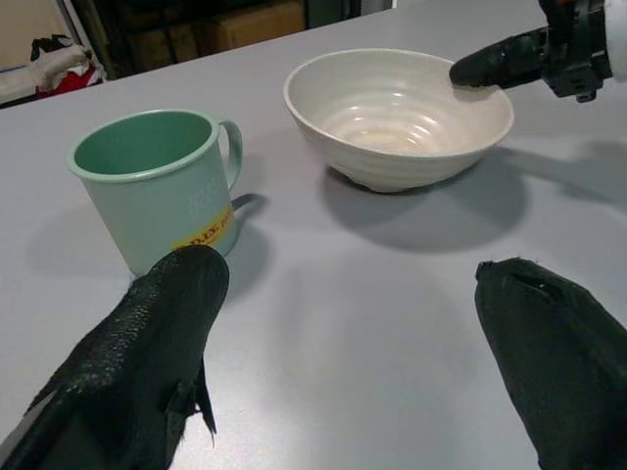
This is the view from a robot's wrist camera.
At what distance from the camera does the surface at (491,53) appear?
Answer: 28.3 cm
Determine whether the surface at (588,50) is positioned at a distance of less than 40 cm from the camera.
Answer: yes
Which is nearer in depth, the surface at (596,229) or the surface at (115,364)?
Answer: the surface at (115,364)
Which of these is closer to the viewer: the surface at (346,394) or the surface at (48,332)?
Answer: the surface at (346,394)
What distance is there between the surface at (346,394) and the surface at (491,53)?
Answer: 25.2 cm
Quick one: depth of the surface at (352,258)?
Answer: 25.7 cm
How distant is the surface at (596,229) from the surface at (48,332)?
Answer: 34.6 cm
